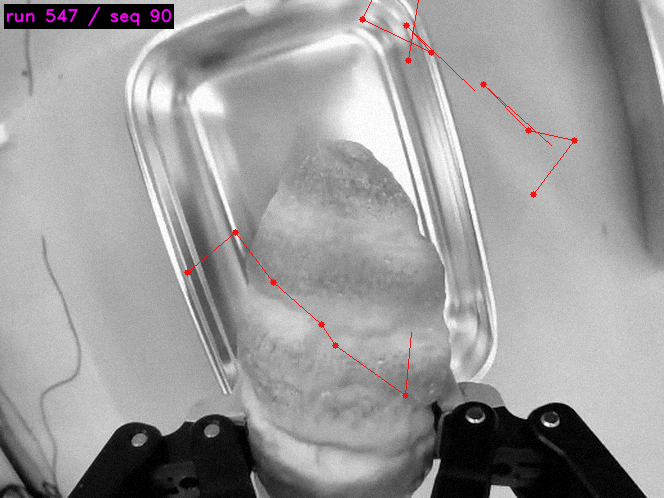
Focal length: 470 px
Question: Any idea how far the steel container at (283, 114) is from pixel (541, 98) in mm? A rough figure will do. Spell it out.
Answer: one hundred thirty-seven millimetres

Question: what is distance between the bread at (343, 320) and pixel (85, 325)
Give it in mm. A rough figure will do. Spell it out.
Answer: two hundred twenty-six millimetres

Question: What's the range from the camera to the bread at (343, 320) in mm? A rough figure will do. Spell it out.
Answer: ninety-eight millimetres

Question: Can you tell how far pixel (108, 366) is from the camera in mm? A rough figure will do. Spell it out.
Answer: two hundred sixty-six millimetres

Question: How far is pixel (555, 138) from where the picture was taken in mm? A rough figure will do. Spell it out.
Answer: two hundred twenty-nine millimetres

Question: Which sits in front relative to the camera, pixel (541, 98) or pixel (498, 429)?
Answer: pixel (498, 429)

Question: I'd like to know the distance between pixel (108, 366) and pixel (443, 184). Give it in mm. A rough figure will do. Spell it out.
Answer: two hundred twenty-five millimetres

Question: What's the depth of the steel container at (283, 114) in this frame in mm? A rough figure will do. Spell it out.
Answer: two hundred twenty-seven millimetres

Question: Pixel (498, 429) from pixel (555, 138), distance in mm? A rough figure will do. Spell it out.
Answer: one hundred eighty-one millimetres

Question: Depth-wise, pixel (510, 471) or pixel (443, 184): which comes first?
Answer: pixel (510, 471)

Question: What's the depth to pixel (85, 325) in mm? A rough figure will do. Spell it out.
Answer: two hundred sixty millimetres

